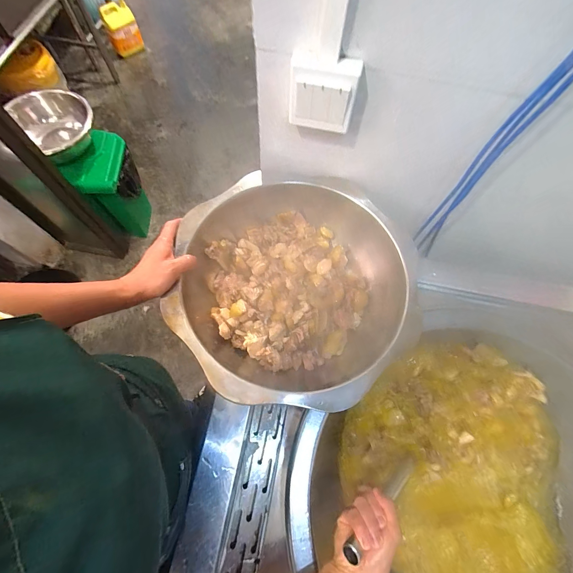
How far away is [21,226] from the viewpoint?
1346mm

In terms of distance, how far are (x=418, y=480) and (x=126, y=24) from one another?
2.768m

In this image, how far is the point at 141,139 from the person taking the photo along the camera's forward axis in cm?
189.1

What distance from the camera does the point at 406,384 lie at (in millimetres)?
558

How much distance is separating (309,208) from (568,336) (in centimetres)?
59.7

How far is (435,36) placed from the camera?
0.342 m

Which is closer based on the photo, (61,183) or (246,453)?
(246,453)

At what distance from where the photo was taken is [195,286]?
530 mm

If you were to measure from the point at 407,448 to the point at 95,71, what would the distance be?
2779mm

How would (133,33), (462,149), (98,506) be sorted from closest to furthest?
(98,506) → (462,149) → (133,33)

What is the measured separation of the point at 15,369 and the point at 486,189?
2.051 ft

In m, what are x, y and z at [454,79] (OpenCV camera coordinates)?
(0.202, -0.248, 0.371)

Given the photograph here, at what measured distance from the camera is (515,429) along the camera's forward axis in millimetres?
561

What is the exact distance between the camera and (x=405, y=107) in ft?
1.349

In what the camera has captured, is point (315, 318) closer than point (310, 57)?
No

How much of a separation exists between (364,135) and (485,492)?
62.8 cm

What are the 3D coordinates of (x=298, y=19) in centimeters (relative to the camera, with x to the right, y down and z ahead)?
(1.4, -30.6, 35.5)

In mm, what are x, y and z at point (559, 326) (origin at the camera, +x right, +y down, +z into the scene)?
(559, 82, 628)

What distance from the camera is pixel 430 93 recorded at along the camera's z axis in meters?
0.390

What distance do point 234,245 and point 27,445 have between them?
42.2 cm

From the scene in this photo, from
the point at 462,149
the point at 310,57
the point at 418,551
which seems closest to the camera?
the point at 310,57

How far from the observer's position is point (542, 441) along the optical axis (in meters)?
0.556

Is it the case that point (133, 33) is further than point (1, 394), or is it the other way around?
point (133, 33)
